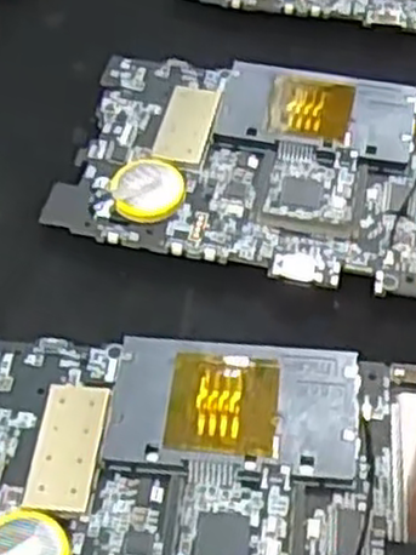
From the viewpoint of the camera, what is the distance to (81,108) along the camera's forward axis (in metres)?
0.275

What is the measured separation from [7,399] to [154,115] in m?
0.096

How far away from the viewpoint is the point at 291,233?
0.240 meters

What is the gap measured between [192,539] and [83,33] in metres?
0.173

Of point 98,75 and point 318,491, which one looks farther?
point 98,75

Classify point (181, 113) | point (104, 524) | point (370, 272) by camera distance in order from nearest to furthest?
point (104, 524), point (370, 272), point (181, 113)

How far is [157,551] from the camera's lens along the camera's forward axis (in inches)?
7.66

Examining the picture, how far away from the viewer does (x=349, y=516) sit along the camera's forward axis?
0.196m

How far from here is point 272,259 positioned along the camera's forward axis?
9.27 inches

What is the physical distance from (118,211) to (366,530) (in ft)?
0.345

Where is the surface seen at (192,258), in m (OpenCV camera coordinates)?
(-0.004, -0.005, 0.237)

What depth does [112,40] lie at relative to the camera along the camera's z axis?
11.40 inches

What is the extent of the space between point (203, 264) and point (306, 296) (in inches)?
1.12

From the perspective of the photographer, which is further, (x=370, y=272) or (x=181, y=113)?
(x=181, y=113)

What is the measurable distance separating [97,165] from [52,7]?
0.266 ft

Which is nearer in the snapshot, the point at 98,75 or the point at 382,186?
the point at 382,186

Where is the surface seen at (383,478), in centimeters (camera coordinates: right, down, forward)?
(4.0, 4.5, 20.2)

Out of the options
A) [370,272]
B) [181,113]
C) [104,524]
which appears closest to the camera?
[104,524]

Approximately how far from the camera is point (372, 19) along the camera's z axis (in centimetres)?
28.9

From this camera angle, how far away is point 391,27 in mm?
287

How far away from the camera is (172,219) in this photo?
0.242 metres

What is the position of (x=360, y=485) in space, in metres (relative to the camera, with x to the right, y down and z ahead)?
(0.034, 0.046, 0.201)
